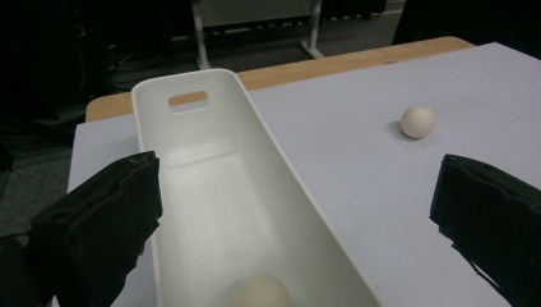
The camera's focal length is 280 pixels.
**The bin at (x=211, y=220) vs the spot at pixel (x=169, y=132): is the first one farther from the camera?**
No

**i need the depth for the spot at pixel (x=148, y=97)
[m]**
About 0.271 m from the camera.

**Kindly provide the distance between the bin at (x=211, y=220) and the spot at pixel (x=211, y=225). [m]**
The distance is about 0.006 m.

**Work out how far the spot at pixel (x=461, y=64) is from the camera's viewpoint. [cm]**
Its depth is about 51.1 cm.

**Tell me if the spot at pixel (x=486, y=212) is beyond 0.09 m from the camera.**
No

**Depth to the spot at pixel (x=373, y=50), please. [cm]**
59.3 cm from the camera.

